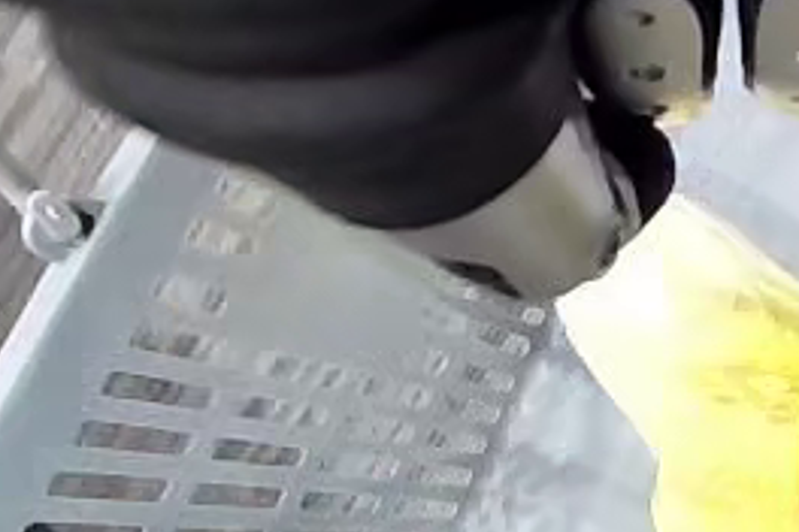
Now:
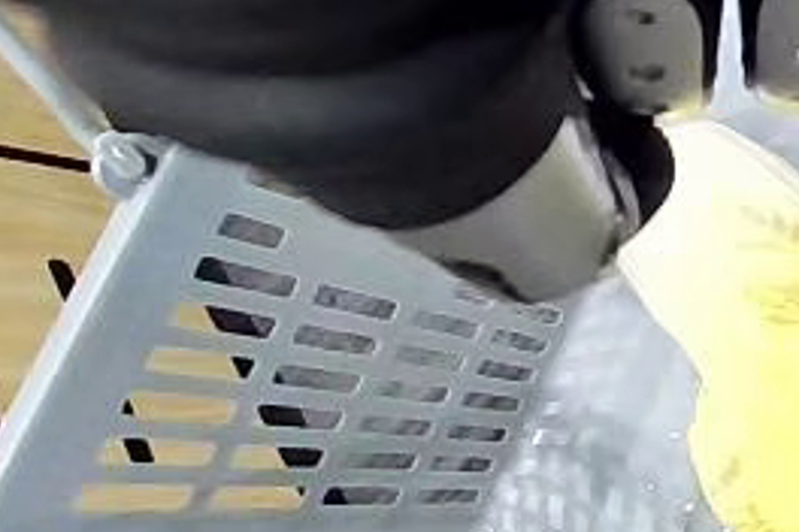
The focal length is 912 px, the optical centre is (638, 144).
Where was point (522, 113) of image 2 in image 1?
on the gripper
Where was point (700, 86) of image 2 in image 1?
on the gripper
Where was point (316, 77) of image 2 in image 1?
on the gripper
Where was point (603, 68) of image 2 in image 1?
on the gripper
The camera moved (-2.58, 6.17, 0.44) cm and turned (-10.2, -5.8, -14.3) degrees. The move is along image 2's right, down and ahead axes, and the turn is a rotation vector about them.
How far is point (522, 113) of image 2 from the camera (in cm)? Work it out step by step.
Match in image 1: it moves with the camera, so can't triangulate
Estimated depth ≈ 7.5 cm
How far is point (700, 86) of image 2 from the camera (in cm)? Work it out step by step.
Match in image 1: it moves with the camera, so can't triangulate
Estimated depth ≈ 10.1 cm
